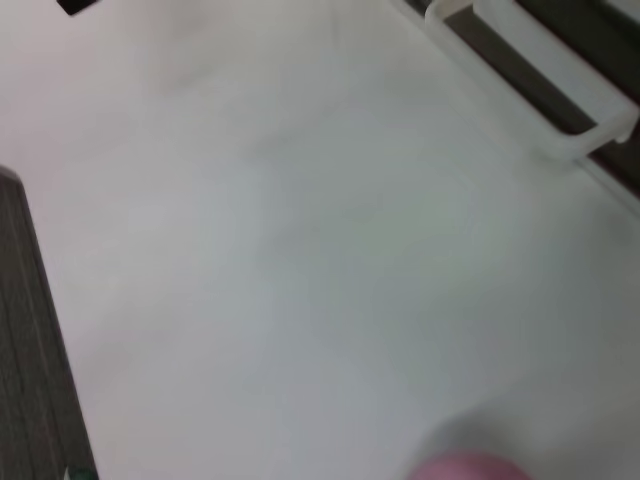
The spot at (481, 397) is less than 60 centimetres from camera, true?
Yes.
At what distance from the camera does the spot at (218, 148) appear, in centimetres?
35.6 centimetres.
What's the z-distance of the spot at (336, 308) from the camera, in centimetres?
29.4 centimetres.
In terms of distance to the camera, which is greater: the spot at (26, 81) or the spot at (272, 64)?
The spot at (26, 81).
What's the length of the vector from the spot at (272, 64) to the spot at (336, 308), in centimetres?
16.2 centimetres.
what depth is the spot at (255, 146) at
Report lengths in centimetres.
34.8 centimetres.
